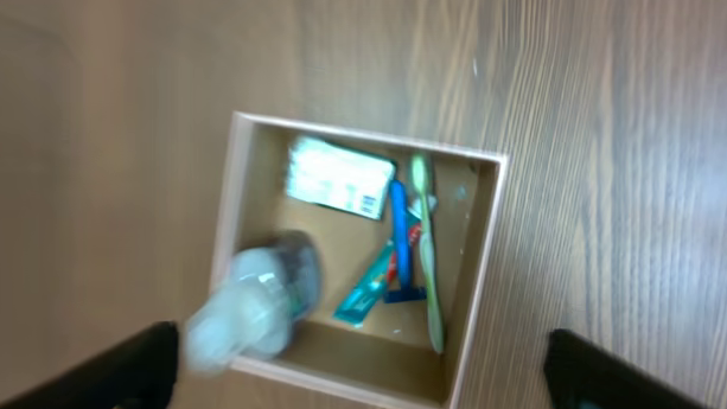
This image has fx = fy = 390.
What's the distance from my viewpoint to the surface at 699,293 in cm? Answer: ~32.1 centimeters
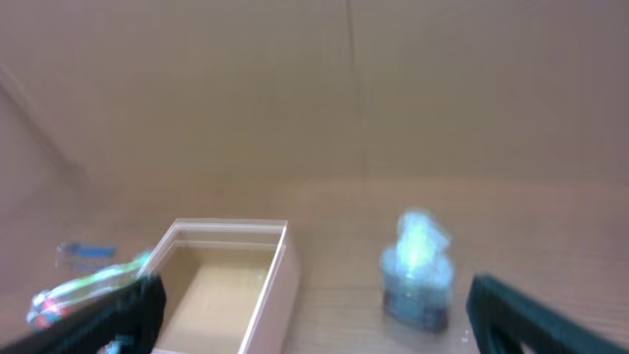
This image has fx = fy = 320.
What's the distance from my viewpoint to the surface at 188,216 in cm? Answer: ~67.0 centimeters
